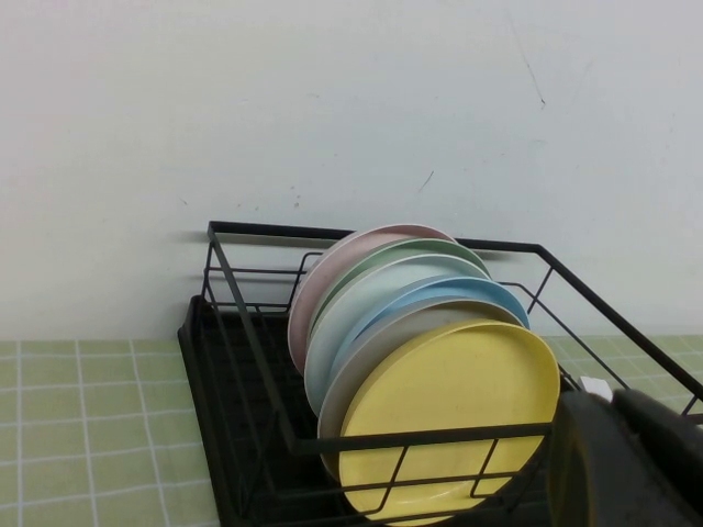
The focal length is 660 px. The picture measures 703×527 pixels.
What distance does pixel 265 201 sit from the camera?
2.301 feet

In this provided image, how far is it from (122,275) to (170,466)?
8.61 inches

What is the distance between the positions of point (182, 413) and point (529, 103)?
511 millimetres

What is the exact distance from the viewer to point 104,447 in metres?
0.550

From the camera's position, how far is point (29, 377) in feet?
1.962

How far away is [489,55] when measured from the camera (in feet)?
2.353

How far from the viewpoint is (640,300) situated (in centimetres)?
103.8

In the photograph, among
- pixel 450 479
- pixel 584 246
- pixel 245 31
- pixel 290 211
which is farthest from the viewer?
pixel 584 246

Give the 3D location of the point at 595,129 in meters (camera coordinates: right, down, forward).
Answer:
(0.308, -0.179, 0.828)

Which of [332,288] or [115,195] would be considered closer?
[332,288]

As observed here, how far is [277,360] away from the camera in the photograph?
2.283ft

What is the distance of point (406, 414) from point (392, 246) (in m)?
0.139

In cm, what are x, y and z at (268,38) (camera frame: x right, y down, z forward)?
(-7.3, -21.7, 61.8)

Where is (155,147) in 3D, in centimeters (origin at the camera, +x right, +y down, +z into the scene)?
(-18.0, -11.8, 62.7)

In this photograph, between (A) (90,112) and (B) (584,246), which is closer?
(A) (90,112)

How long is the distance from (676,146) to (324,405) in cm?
67.5

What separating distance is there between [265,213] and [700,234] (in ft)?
2.280

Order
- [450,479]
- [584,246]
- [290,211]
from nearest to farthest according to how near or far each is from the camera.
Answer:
[450,479], [290,211], [584,246]

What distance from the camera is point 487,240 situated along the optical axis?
0.832m

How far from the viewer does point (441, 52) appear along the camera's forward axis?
0.693m

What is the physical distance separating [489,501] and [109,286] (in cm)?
42.2

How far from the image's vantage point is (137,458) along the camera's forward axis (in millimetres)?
550

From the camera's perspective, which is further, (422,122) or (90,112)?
(422,122)
